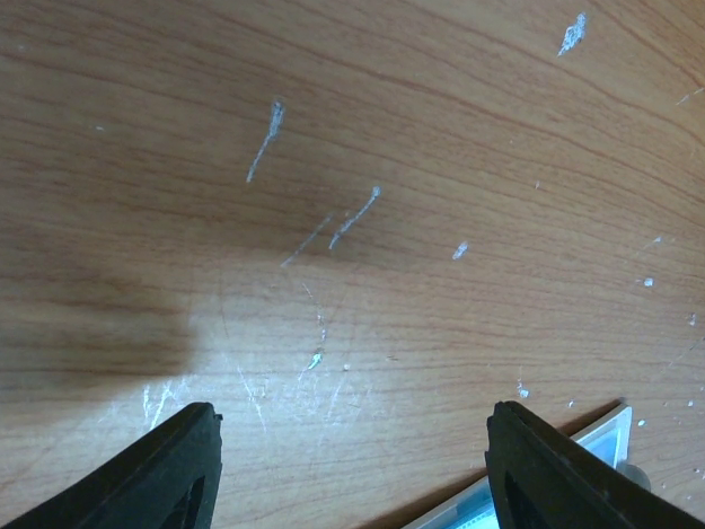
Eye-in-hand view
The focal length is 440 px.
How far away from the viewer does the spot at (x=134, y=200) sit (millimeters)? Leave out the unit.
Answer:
92
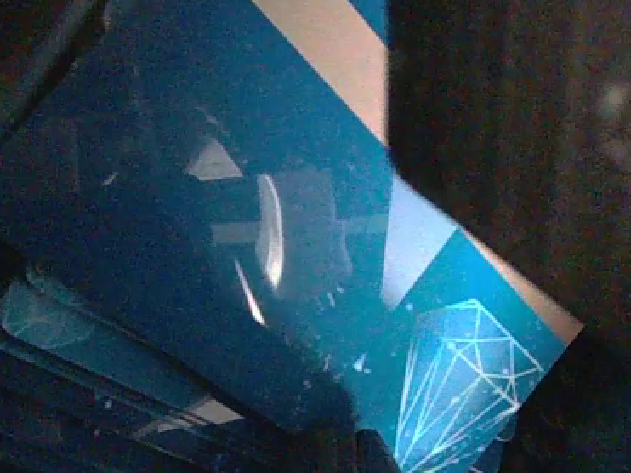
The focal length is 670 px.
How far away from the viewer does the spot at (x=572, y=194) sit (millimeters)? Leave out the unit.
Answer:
35
